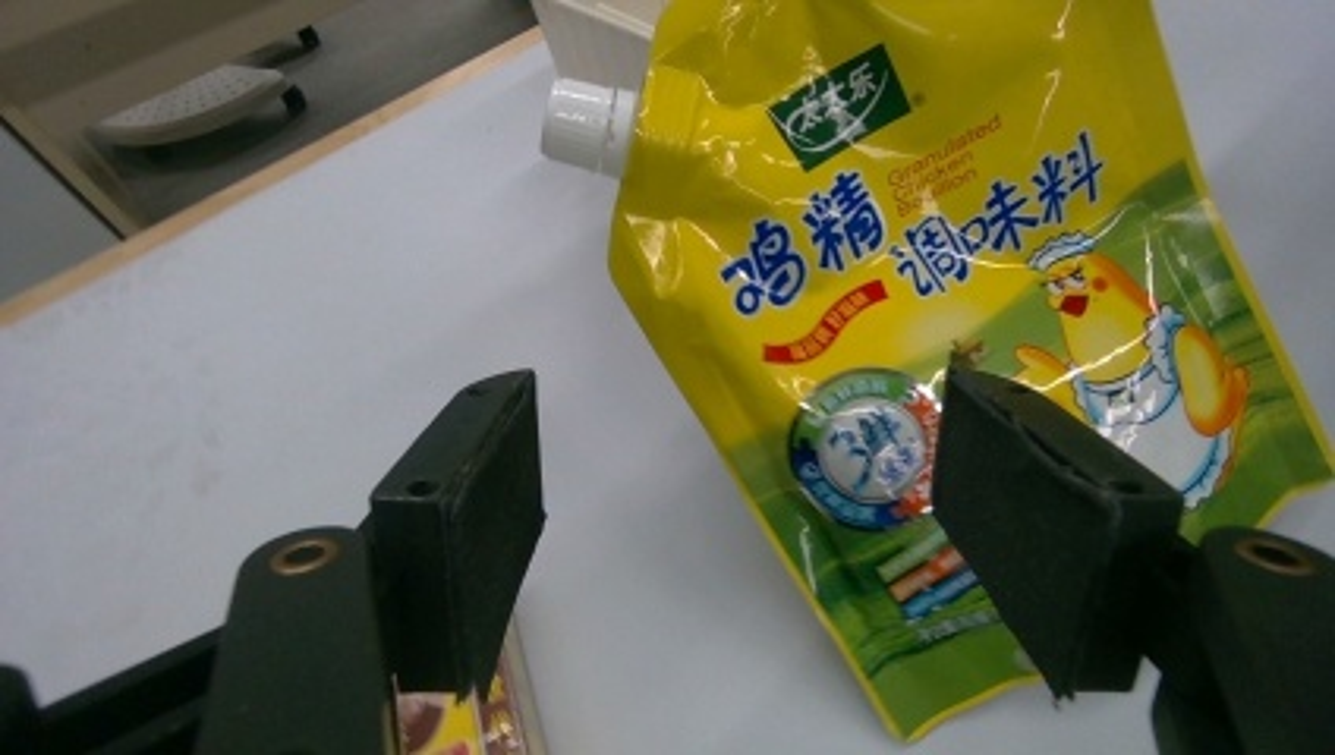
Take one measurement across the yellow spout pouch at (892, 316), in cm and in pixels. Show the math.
Physical span ≈ 15.1 cm
Edge pixels: (709, 426), (1190, 139)
Apparent span = √((1190 - 709)² + (426 - 139)²) = 560 px
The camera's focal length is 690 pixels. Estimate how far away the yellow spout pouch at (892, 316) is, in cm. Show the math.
Distance from the camera = focal length · physical span / apparent span = 690 · 15.1 / 560 = 18.6 cm
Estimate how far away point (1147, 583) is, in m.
0.069
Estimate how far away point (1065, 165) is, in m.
0.181
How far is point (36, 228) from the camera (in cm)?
110.7
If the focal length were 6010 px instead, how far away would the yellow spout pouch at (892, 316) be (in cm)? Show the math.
Distance from the camera = focal length · physical span / apparent span = 6010 · 15.1 / 560 = 162.1 cm
